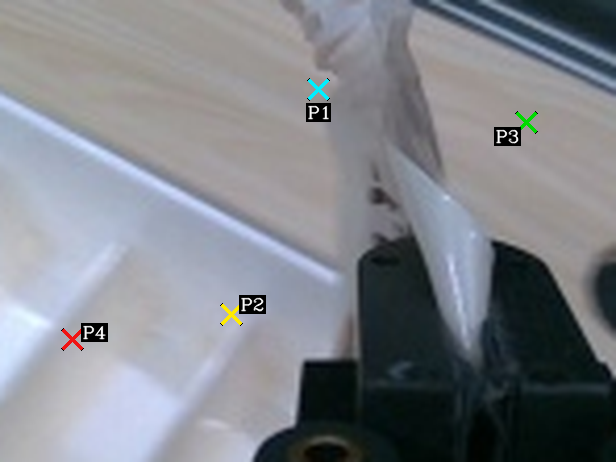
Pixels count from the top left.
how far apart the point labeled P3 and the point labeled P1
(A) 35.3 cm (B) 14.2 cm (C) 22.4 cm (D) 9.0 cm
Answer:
(D)
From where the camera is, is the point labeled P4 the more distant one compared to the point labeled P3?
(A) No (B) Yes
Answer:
(A)
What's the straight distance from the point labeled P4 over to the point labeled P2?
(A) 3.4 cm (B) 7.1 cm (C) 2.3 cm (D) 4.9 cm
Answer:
(D)
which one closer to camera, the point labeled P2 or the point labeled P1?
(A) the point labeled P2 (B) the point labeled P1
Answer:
(A)
